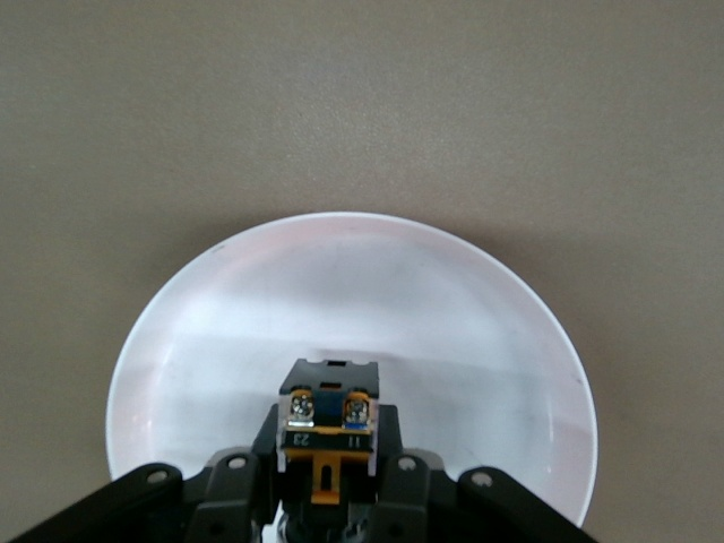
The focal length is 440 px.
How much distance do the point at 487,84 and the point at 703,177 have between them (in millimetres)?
87

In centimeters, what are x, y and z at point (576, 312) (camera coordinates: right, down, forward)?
(8.3, 1.5, 17.1)

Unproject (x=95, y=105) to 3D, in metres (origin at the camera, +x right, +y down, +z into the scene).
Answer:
(-0.103, -0.064, 0.166)

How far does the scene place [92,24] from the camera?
16.1 centimetres

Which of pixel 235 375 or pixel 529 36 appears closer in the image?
pixel 529 36

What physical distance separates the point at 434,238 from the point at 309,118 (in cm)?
6.5

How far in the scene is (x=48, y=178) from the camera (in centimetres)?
17.2

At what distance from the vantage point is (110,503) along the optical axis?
101 millimetres

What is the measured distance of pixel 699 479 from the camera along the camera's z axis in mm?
180

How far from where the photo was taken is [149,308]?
0.15 m

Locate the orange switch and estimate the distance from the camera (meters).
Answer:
(326, 436), 0.118 meters

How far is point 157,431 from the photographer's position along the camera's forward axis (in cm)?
17.6

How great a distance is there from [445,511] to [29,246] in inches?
7.30

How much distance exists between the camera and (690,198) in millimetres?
161

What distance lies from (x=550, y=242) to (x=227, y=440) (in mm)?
152

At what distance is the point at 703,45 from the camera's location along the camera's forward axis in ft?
0.50
